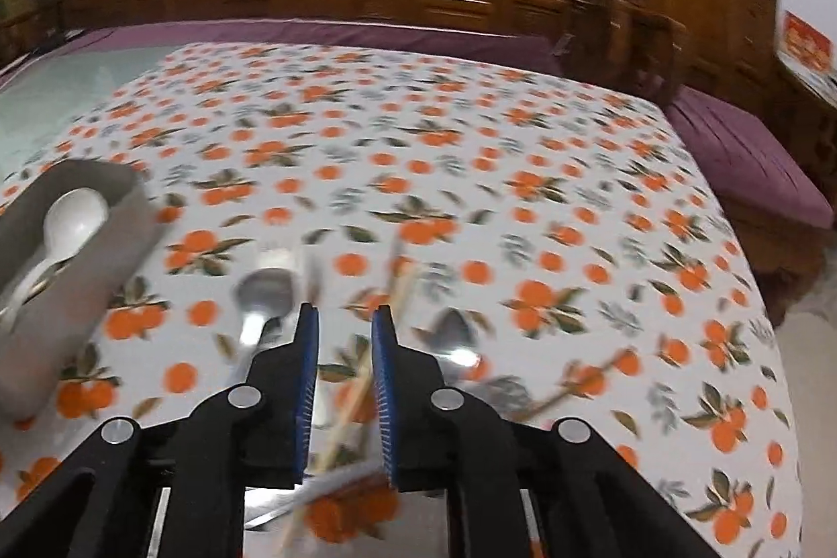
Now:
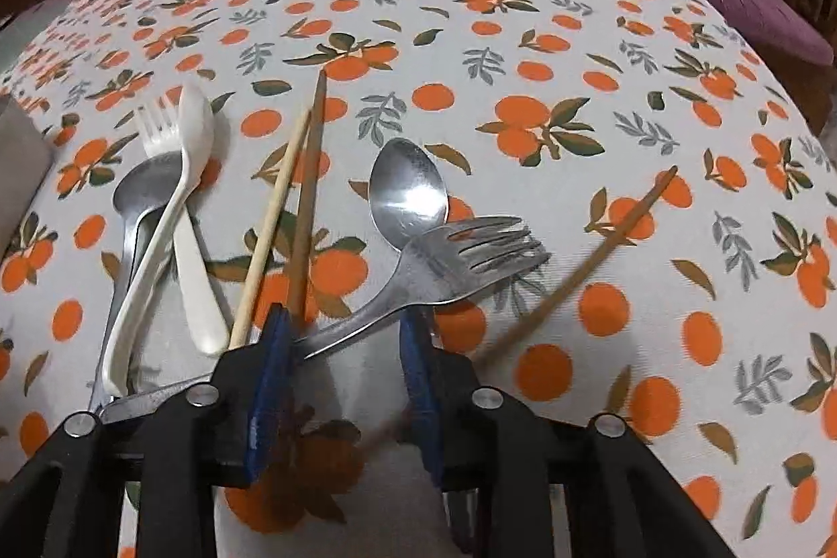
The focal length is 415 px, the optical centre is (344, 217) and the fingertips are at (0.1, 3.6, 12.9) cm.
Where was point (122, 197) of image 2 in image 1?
[242, 299]
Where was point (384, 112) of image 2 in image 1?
[441, 278]
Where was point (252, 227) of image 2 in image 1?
[342, 346]
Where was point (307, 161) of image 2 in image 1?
[384, 305]
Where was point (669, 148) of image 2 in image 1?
[633, 332]
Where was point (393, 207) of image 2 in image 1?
[443, 357]
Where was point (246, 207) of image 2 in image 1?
[338, 329]
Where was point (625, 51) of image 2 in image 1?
[623, 246]
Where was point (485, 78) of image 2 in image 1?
[514, 263]
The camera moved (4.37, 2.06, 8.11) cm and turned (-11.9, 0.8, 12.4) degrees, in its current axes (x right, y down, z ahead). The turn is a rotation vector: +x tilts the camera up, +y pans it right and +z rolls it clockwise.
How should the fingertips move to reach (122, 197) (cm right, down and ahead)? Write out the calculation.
Match in image 1: (242, 299)
Lens distortion: too large to triangulate
Depth ~ 17.7 cm
Right of the camera ~ -10.6 cm
Down from the camera ~ -0.9 cm
From the fingertips = (right, down, depth) - fingertips = (-10.6, -0.9, 17.7) - (0.1, 3.6, 12.9) = (-10.7, -4.5, 4.8) cm
Is that point where the fingertips would close? no
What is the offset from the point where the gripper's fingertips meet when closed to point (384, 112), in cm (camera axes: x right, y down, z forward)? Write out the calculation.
Match in image 1: (441, 278)
Lens distortion: too large to triangulate
Depth ~ 19.4 cm
Right of the camera = (x - centre x) * depth / focal length = (384 - 344) * 19.4 / 415 = 1.9 cm
Down from the camera = (y - centre y) * depth / focal length = (112 - 217) * 19.4 / 415 = -4.9 cm
From the fingertips = (right, down, depth) - fingertips = (1.9, -4.9, 19.4) - (0.1, 3.6, 12.9) = (1.8, -8.5, 6.5) cm
Is that point where the fingertips would close? no
